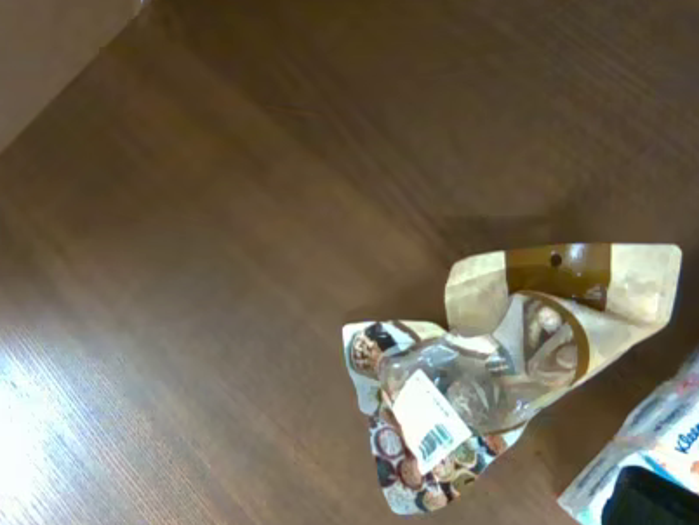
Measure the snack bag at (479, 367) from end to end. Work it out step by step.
Real span ≈ 20.4 cm
Opposite edges: (370, 429), (678, 256)
Apparent span = sqrt((678 - 370)^2 + (429 - 256)^2) = 353 px
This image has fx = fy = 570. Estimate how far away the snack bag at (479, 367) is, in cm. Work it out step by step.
Depth = focal length * real span / apparent span = 570 * 20.4 / 353 = 32.9 cm
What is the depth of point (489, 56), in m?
0.437
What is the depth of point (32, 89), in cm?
46.4
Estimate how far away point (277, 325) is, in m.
0.421
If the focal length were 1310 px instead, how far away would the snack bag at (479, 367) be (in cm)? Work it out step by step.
Depth = focal length * real span / apparent span = 1310 * 20.4 / 353 = 75.7 cm
